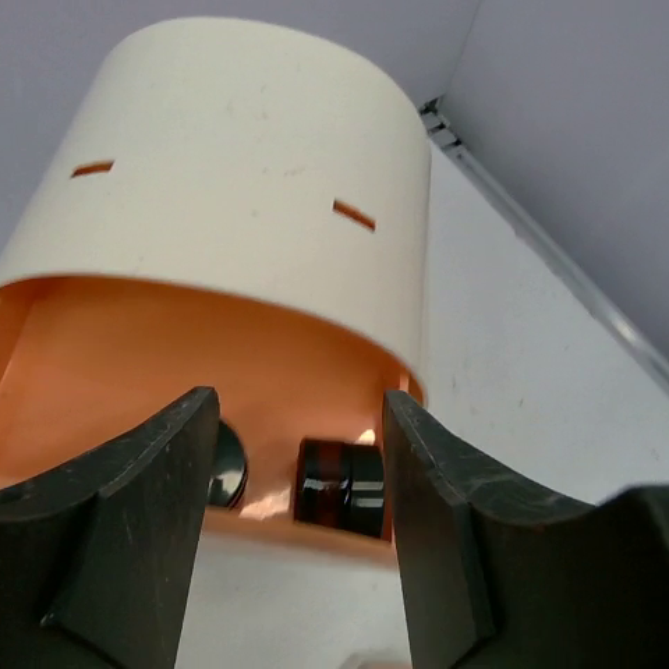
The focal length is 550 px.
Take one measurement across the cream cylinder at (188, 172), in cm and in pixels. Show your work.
Real span ≈ 18.4 cm
Edge pixels: (59, 148), (426, 218)
Span in the image = √((426 - 59)² + (218 - 148)²) = 374 px
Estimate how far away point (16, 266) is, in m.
0.220
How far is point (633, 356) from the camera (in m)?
0.513
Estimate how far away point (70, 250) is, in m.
0.211
